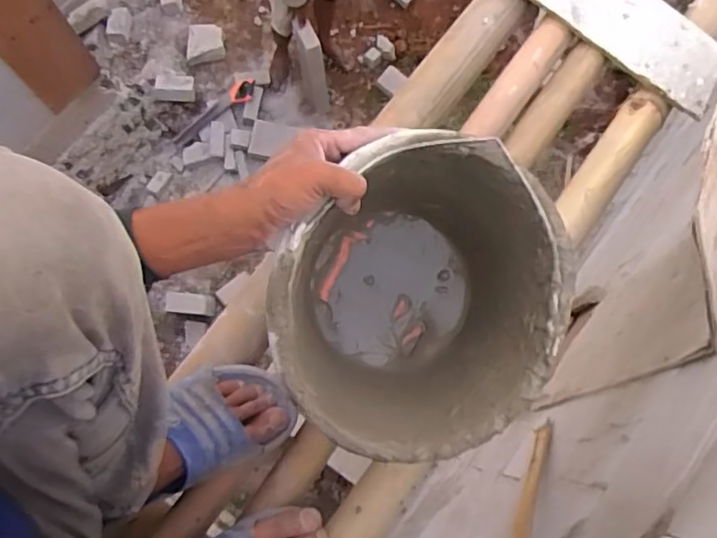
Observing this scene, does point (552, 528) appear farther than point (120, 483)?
Yes

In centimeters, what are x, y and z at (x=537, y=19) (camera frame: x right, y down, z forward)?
(24.8, -34.5, 83.3)

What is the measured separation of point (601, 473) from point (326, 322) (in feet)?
1.566

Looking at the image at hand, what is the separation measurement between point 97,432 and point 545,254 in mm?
398

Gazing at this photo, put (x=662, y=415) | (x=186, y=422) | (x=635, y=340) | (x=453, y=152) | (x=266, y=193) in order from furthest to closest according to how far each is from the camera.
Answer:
(x=635, y=340)
(x=662, y=415)
(x=186, y=422)
(x=453, y=152)
(x=266, y=193)

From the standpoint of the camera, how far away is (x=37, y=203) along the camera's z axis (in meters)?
0.268

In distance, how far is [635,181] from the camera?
2.464 m

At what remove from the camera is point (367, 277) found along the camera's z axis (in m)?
0.710

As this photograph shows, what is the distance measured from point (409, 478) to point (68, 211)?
544 mm

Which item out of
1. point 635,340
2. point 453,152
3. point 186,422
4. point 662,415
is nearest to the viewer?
point 453,152

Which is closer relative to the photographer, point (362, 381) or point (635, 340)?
point (362, 381)

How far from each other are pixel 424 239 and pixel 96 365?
471mm

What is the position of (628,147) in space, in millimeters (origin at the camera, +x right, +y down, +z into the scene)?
(377, -169, 840)

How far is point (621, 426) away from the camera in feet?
2.954

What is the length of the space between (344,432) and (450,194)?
270mm

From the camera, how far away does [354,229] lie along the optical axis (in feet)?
2.297

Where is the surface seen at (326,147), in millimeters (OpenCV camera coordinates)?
(-28, -104, 516)

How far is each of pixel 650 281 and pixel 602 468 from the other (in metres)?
0.518

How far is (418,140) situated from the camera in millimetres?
519

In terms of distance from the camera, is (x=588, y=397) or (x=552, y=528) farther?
(x=588, y=397)

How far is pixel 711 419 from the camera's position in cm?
68.0

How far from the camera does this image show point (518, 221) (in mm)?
573

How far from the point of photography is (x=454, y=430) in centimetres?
53.6
